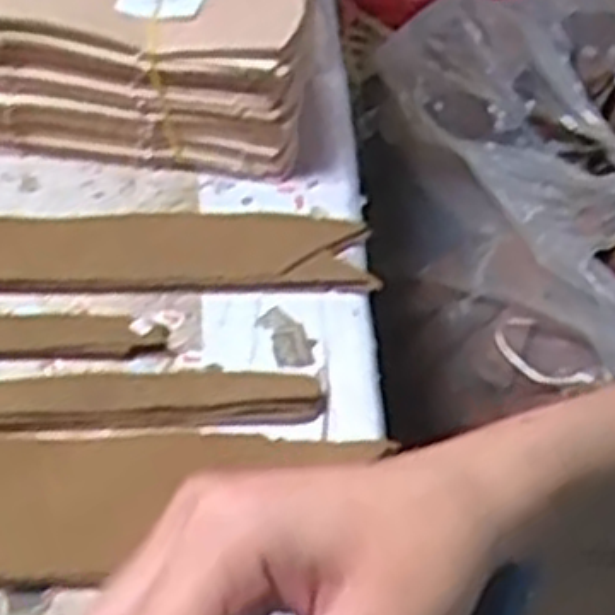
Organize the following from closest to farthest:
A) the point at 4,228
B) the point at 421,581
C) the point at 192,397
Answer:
the point at 421,581
the point at 192,397
the point at 4,228

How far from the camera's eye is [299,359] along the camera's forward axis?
435 mm

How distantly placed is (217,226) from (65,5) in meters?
0.11

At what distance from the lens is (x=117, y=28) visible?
46.8 centimetres

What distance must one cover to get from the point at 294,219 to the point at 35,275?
0.11 meters

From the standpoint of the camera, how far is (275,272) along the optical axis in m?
0.46

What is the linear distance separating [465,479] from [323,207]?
0.726ft

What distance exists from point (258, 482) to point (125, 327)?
16.7 cm

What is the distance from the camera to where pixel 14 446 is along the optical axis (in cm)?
39.3

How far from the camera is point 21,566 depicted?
361 millimetres

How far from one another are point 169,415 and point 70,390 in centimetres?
3.8

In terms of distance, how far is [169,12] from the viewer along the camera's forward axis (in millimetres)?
481

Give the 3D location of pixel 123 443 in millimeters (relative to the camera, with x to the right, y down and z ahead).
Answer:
(-64, 47, 396)

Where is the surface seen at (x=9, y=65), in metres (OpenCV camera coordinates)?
(-0.126, -0.102, 0.490)

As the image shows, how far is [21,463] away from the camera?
1.271 ft

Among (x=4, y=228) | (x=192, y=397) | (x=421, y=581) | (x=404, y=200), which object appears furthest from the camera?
(x=404, y=200)

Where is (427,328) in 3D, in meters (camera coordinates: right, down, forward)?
(0.074, 0.014, 0.719)

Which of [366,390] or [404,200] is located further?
[404,200]

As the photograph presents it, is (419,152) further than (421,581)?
Yes

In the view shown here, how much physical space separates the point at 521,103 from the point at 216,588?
0.58 meters

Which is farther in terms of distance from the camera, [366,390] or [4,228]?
[4,228]

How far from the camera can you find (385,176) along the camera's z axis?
737 millimetres

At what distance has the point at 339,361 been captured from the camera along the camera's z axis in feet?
1.42
